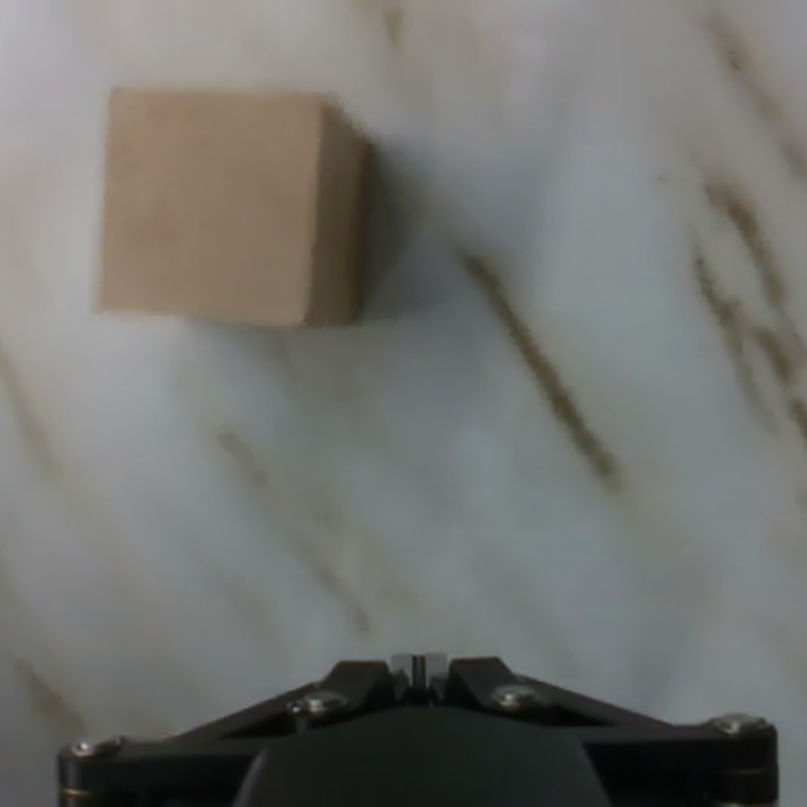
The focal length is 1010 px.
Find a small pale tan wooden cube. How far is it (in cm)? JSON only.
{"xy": [234, 164], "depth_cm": 26.5}
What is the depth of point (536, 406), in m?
0.318
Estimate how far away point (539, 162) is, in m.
0.313
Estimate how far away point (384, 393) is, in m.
0.324
